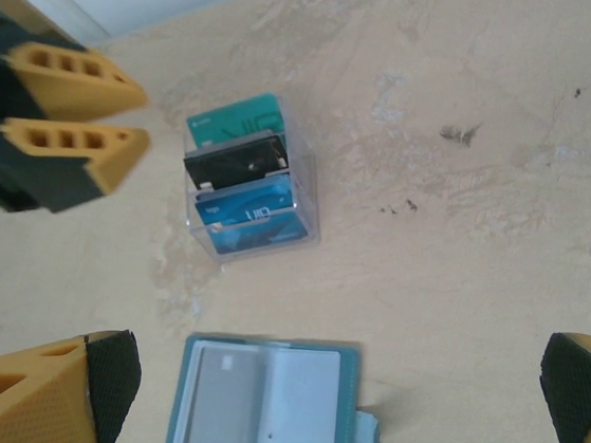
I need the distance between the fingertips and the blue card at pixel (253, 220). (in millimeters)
About 276 millimeters
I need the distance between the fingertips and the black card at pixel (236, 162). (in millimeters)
About 287 millimeters
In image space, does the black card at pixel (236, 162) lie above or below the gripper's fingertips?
Above
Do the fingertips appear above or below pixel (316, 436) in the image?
Above
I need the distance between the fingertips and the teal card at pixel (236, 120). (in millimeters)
About 306 millimeters
